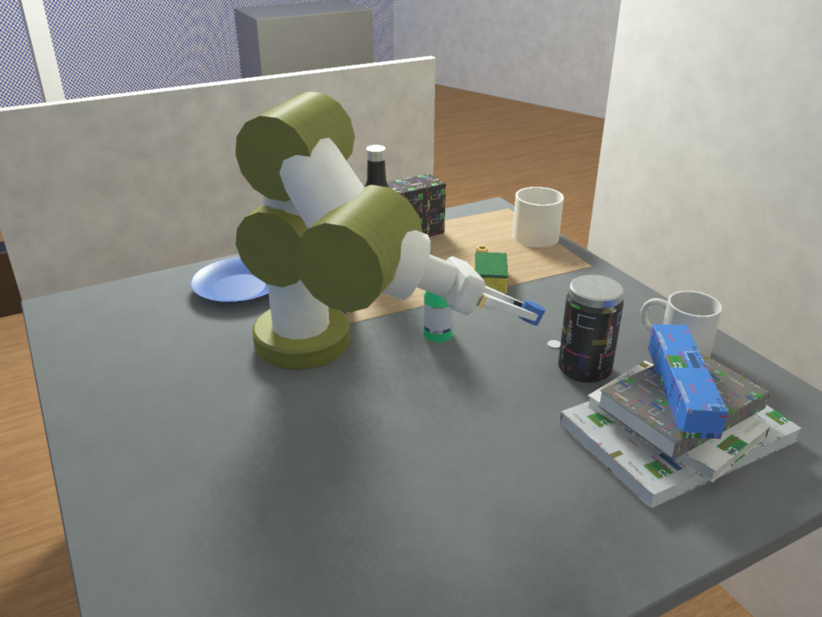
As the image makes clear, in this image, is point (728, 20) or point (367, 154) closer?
point (367, 154)

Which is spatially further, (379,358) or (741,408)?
(379,358)

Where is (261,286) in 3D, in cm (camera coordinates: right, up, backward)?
(-25.6, 3.7, -128.8)

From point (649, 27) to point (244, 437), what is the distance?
3.805 feet

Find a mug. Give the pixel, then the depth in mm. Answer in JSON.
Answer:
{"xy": [538, 218], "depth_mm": 1398}

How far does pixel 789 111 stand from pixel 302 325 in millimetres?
913

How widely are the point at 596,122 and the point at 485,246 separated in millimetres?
3698

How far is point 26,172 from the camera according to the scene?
1452 millimetres

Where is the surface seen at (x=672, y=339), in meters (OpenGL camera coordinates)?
(0.335, -0.040, -0.964)

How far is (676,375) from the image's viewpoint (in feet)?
2.94

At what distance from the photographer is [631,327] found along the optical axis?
3.891 ft

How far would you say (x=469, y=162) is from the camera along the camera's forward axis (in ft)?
13.66

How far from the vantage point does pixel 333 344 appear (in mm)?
1085

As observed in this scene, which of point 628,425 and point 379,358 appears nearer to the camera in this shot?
point 628,425

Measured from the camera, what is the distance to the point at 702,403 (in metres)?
0.85

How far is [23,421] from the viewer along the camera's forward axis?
224.2 cm

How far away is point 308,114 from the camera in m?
0.94

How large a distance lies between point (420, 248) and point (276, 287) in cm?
27.6

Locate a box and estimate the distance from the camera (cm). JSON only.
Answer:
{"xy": [687, 382], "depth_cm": 88.5}
